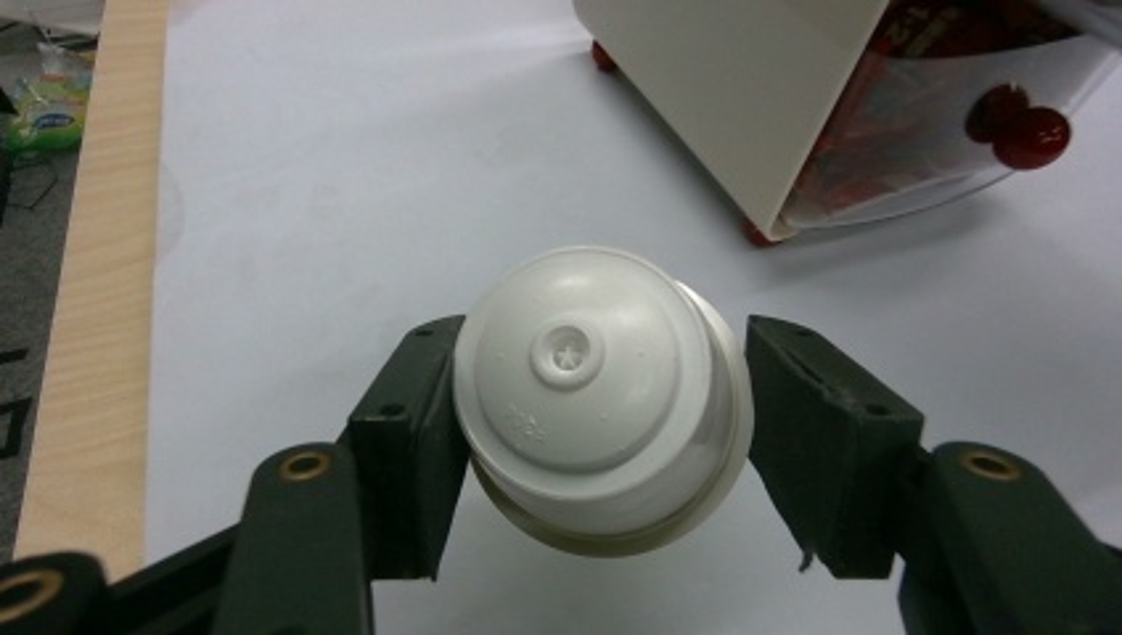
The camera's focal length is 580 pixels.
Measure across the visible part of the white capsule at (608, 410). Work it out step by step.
Actual size ≈ 4.7 cm
Endpoints: (533, 260), (673, 539)
Size in the image = sqrt((673 - 533)^2 + (539 - 260)^2) = 312 px
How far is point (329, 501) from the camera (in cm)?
6.0
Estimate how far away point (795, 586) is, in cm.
14.1
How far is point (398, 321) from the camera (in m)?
0.182
